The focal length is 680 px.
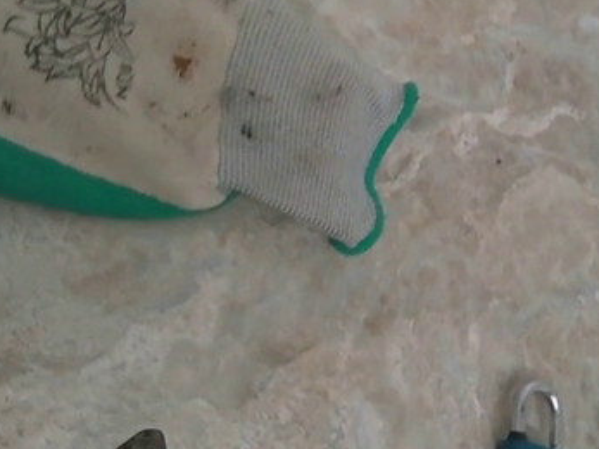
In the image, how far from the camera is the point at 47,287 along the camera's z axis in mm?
181

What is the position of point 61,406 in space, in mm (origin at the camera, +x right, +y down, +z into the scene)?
(-59, 46, 176)

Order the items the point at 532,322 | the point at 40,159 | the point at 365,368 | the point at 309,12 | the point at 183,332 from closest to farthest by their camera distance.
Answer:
the point at 40,159 < the point at 183,332 < the point at 365,368 < the point at 309,12 < the point at 532,322

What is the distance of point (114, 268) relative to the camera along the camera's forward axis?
192 millimetres

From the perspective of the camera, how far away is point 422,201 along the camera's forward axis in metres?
0.27

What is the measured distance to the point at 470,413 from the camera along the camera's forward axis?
25.8 centimetres

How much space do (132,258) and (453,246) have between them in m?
0.14

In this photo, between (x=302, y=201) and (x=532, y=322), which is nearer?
(x=302, y=201)

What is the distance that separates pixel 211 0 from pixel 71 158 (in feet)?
0.21

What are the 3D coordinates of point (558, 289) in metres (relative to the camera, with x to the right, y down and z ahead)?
(0.124, 0.031, 0.312)

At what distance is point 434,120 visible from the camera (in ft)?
0.94

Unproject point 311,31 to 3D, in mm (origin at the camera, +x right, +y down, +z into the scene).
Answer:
(4, -63, 223)

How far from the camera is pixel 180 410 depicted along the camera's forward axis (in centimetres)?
19.3

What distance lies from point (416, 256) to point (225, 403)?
0.324 ft

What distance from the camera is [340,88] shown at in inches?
8.90

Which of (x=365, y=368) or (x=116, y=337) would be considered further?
(x=365, y=368)

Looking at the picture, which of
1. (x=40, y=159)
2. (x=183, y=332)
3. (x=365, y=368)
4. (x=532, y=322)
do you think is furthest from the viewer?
(x=532, y=322)

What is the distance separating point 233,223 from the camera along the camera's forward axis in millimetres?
217

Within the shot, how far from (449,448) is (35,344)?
15.1 centimetres

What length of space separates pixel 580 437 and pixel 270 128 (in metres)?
0.21

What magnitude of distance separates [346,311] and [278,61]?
8.7 cm

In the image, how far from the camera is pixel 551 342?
299mm

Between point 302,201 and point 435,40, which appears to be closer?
point 302,201
